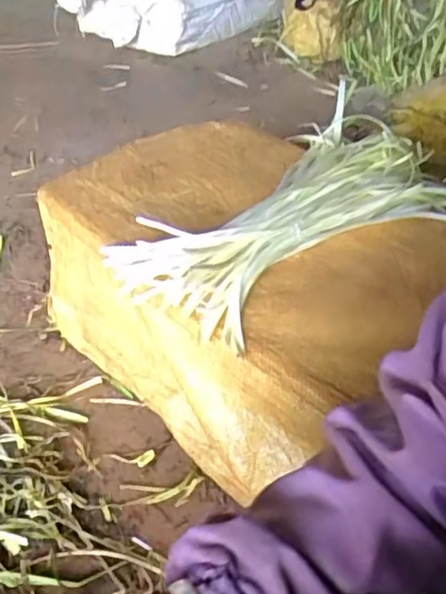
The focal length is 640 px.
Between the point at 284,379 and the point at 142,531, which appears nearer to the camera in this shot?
the point at 284,379

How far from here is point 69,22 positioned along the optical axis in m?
1.695

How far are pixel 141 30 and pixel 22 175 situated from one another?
61.0 cm

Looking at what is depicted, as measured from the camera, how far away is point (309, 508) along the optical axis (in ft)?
1.071

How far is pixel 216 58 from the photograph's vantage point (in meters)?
1.639

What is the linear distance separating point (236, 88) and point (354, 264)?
94.8 centimetres

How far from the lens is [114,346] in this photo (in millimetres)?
766

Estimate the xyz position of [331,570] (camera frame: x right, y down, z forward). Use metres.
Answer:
(0.052, 0.133, 0.307)

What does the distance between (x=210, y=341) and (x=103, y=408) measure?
23.6cm

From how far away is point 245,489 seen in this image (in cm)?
62.2

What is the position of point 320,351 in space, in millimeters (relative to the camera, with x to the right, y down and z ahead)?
(86, 50, 583)

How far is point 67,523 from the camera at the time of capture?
2.073 ft

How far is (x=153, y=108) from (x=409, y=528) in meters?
1.250

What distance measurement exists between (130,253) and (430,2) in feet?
3.683

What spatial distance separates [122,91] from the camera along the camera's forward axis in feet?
4.817

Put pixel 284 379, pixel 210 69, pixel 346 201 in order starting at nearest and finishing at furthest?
pixel 284 379 < pixel 346 201 < pixel 210 69

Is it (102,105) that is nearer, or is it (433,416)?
(433,416)

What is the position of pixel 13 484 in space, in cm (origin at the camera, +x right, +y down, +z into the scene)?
(-22.0, 19.7, 65.0)

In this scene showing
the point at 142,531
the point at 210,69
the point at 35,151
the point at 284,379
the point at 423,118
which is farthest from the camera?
the point at 210,69

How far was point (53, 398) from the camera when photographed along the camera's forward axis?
30.09 inches

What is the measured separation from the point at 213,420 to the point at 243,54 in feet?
4.096

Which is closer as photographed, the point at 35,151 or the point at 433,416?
the point at 433,416

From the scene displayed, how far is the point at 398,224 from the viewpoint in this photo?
2.414 feet
